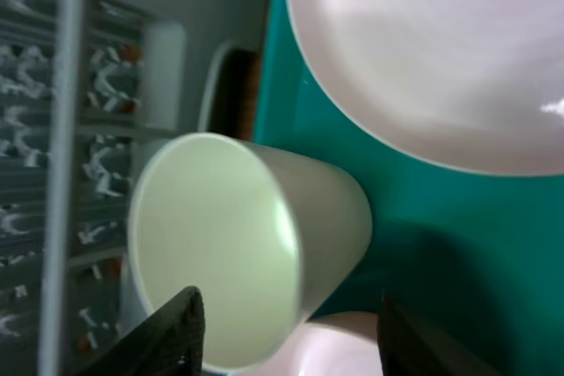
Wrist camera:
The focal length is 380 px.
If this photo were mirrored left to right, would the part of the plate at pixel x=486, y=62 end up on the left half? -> yes
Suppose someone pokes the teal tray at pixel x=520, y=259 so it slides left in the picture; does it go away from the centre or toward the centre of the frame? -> toward the centre
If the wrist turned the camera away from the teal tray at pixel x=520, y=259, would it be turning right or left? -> left
